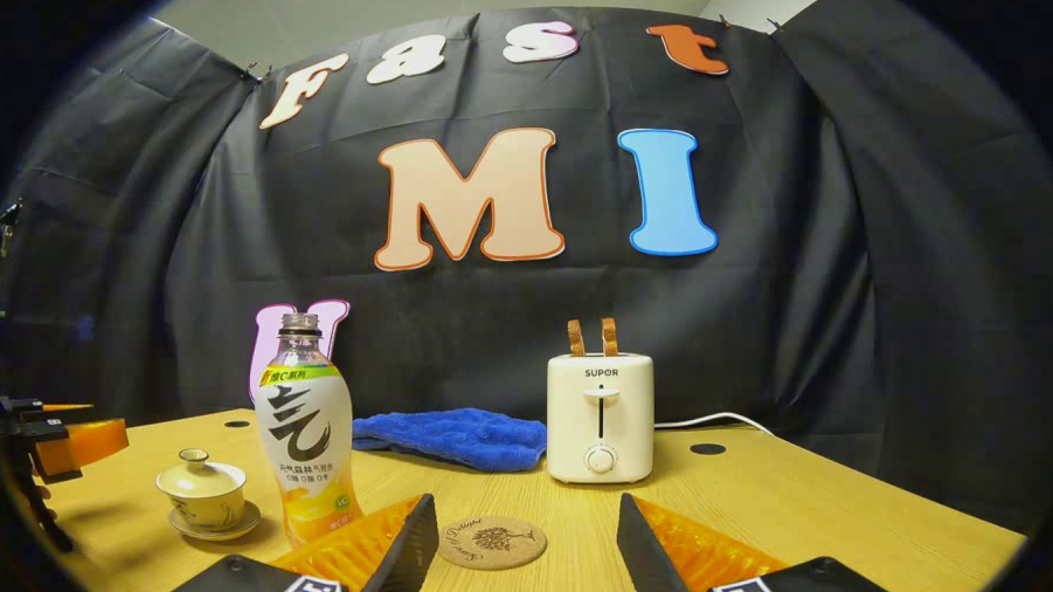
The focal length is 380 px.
Moving the toaster and the bottle seen at [305, 415] only sideways so that one eclipses the other as seen from the camera, which gets eclipsed, the toaster or the bottle seen at [305, 415]? The toaster.
Would a coin placed midway between the toaster and the bottle seen at [305, 415] be on the left of the bottle seen at [305, 415] in the photo? No.
If I drag the toaster straight toward the bottle seen at [305, 415], which way does it move in the image, right or left? Left.
